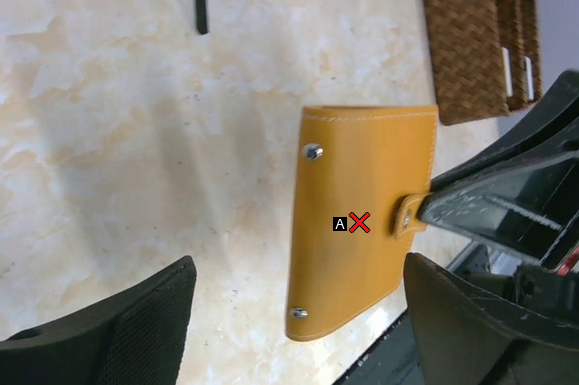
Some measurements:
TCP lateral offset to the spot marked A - right by 2.5 cm
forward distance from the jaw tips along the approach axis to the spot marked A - 2.4 cm
